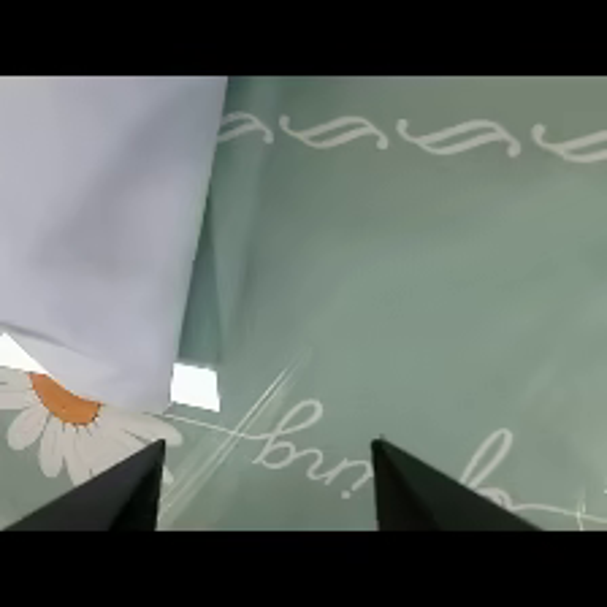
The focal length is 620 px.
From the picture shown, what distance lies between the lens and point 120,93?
19.9 cm

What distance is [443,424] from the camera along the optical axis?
8.03 inches

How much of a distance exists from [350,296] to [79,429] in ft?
0.51

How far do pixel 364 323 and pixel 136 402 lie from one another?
0.11 meters

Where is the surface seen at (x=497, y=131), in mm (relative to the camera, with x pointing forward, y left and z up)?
(162, -61, 54)

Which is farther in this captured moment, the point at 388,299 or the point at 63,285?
the point at 63,285

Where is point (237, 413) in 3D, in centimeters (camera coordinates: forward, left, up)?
(24.0, 1.0, -2.9)

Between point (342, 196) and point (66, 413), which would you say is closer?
point (342, 196)

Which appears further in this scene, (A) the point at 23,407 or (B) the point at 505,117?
(A) the point at 23,407

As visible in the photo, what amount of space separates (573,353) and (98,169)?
16.1cm

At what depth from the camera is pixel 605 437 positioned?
7.20 inches

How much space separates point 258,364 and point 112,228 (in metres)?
0.07

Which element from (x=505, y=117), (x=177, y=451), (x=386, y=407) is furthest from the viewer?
(x=177, y=451)

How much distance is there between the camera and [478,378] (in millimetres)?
192

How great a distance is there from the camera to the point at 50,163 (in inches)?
8.59

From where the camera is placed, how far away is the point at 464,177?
17.0 cm

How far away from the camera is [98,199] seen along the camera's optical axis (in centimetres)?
22.0

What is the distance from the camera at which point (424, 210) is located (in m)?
0.18

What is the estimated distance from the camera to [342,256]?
0.638 feet

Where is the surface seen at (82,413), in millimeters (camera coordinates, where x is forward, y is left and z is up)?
(284, 82, -34)

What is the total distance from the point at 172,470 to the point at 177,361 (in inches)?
2.25

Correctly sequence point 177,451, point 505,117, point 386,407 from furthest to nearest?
point 177,451
point 386,407
point 505,117

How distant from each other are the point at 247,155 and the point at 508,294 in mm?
88
